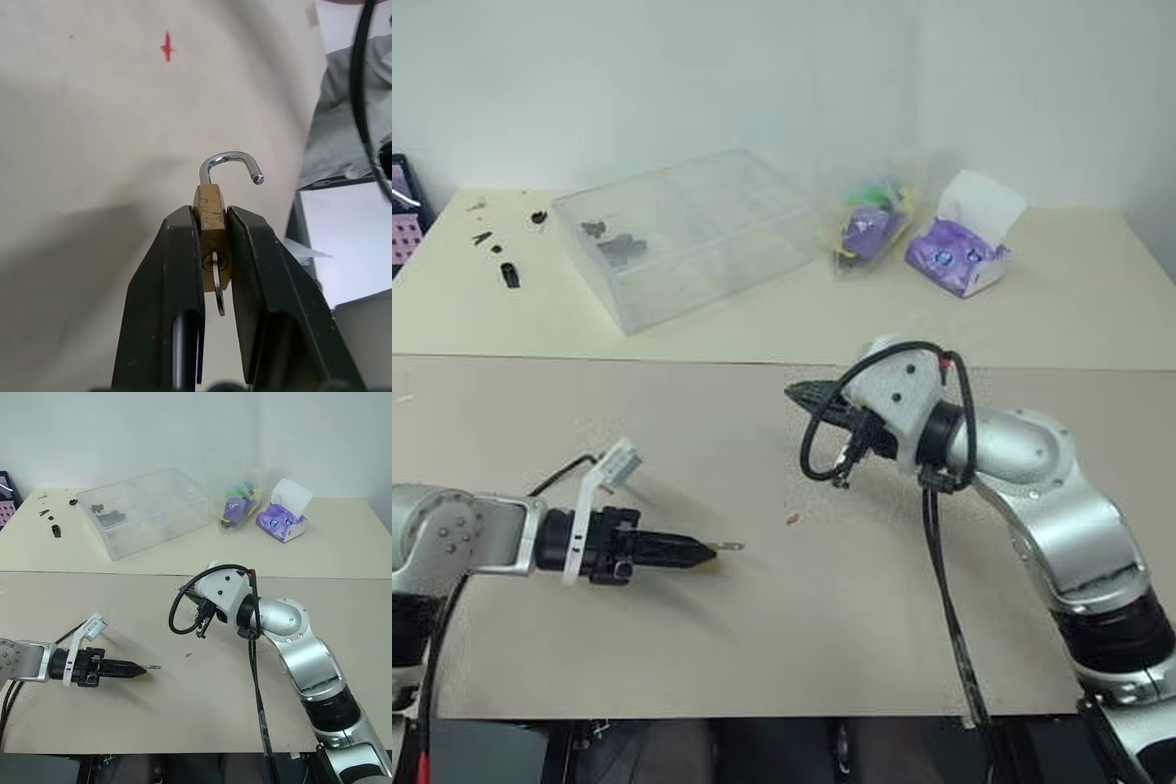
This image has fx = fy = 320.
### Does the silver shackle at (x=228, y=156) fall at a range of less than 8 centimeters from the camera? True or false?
false

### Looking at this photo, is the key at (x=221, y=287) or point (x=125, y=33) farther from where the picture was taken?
point (x=125, y=33)

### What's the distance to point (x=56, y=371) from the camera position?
7.3 centimeters

